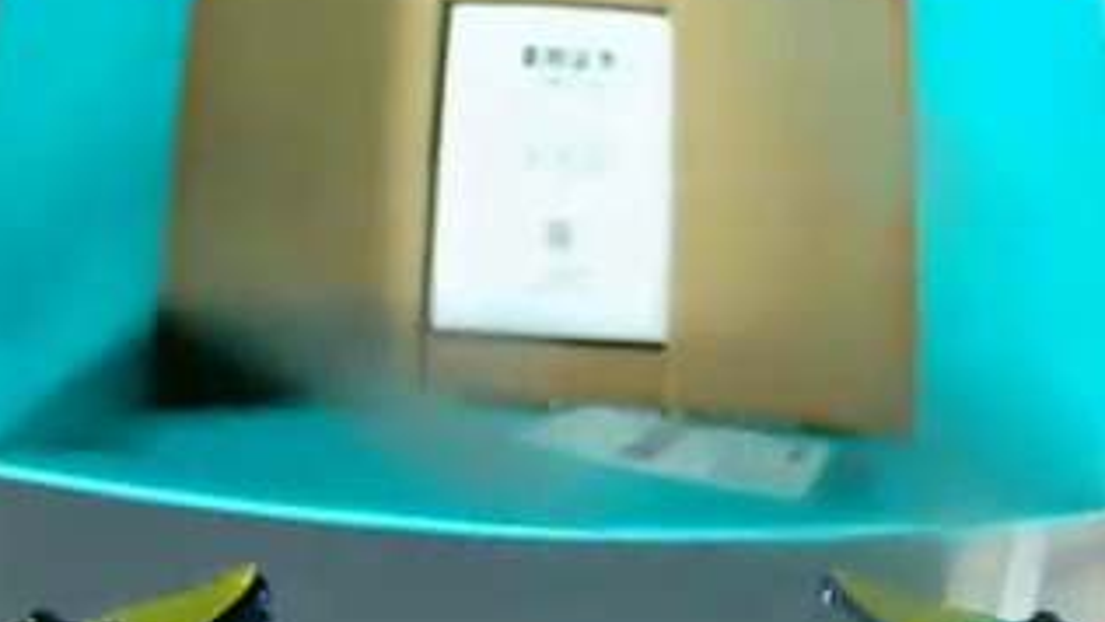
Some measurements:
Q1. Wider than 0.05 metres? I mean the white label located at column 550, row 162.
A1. yes

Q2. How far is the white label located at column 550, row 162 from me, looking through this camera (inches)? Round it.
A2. The camera is 14 inches from the white label located at column 550, row 162.

